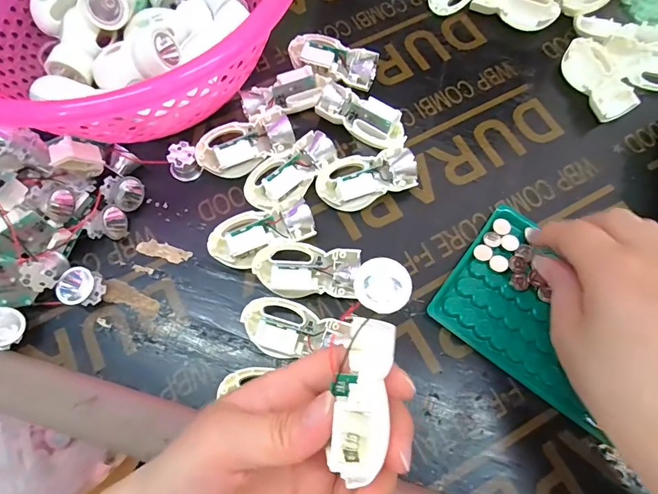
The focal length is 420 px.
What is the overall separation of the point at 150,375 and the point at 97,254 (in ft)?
0.296

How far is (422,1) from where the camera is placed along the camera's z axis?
0.349 meters

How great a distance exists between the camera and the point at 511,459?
23.9 cm

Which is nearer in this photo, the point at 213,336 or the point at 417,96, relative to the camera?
the point at 213,336

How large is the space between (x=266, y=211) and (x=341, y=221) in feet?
0.169

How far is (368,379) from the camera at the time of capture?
0.534ft

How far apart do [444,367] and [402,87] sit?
20.9 cm

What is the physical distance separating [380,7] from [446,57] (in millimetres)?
73

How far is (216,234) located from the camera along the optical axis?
267 mm

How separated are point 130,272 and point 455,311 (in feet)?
0.696

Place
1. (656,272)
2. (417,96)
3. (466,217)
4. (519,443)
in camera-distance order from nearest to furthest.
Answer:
(656,272), (519,443), (466,217), (417,96)

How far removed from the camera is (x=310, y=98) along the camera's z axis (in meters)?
0.296

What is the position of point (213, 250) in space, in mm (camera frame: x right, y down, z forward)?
(-73, 2, 264)

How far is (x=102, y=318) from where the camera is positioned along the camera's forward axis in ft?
0.866

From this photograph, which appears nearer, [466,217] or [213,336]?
[213,336]

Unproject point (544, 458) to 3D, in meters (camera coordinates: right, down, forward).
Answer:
(0.124, 0.122, 0.240)

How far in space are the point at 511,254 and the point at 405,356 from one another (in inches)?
3.77

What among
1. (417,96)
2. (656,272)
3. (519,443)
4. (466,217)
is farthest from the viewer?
(417,96)

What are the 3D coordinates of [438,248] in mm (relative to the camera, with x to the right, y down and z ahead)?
(74, 1, 281)

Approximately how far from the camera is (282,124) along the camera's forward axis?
11.28 inches

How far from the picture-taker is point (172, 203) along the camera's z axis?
0.959 feet

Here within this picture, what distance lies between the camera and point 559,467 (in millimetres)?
238
